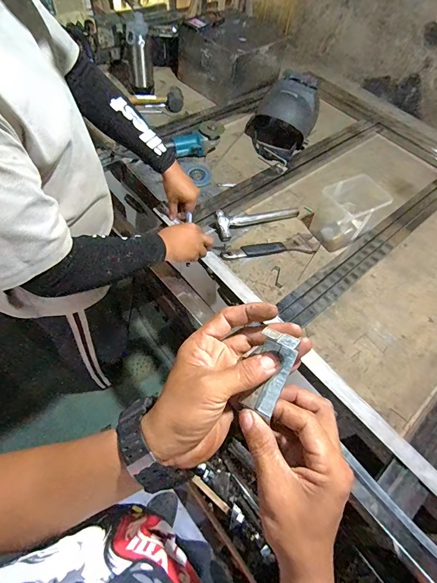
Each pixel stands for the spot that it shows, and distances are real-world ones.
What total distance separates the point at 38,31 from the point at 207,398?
0.582 m

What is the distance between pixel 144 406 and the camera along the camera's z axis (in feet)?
0.970

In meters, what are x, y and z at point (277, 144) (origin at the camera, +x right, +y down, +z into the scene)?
(0.217, -0.537, 1.201)

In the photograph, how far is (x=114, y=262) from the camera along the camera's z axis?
1.854ft

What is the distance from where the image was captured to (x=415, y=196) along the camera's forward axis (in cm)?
109.7

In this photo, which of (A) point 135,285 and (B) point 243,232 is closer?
(B) point 243,232

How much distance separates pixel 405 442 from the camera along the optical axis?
64.9 centimetres

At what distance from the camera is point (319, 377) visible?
0.724m

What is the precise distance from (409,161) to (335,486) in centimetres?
130.7

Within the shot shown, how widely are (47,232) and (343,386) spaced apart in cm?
64.0

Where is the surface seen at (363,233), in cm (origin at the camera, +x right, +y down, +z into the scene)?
(43.4, -17.3, 98.2)

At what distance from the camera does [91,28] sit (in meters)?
1.138

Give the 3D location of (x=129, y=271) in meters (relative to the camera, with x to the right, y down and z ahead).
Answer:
(-0.170, -0.038, 0.628)

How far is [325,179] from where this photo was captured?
113.5cm

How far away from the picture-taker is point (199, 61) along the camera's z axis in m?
1.250

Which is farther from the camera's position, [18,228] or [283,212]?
[283,212]

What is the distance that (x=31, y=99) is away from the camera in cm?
43.4

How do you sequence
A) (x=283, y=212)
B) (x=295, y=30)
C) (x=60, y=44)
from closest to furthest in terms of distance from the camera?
(x=60, y=44), (x=283, y=212), (x=295, y=30)

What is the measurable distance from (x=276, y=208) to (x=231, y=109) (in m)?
0.499

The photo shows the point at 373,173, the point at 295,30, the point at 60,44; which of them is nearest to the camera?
the point at 60,44

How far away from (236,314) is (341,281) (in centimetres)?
68.2

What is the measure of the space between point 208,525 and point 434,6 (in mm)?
2462
